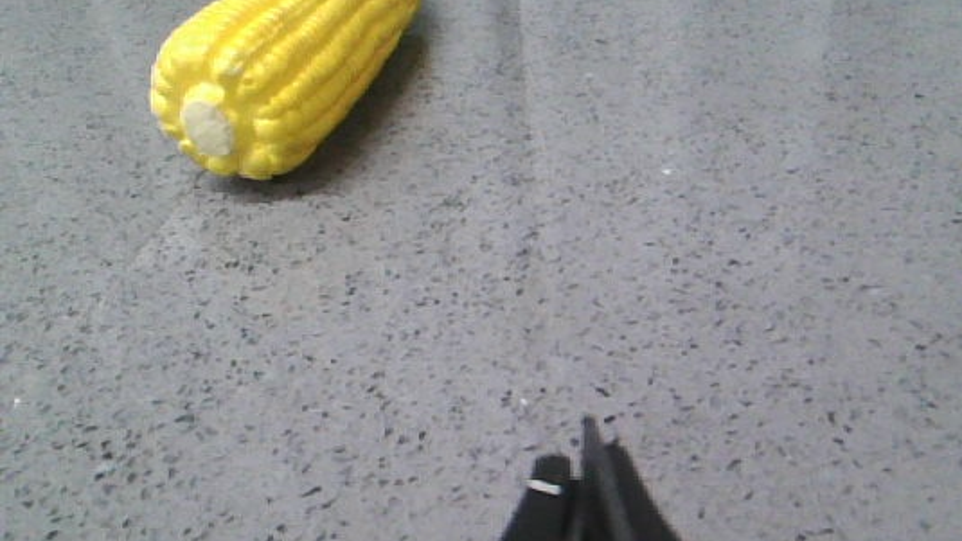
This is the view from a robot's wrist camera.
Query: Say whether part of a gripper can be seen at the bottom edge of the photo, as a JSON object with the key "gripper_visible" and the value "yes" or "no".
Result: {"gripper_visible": "yes"}
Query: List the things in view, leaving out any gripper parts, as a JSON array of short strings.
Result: ["ear of corn", "countertop"]
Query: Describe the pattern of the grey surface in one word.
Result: speckled
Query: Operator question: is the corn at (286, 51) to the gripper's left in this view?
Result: Yes.
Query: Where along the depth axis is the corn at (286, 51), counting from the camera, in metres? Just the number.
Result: 0.262
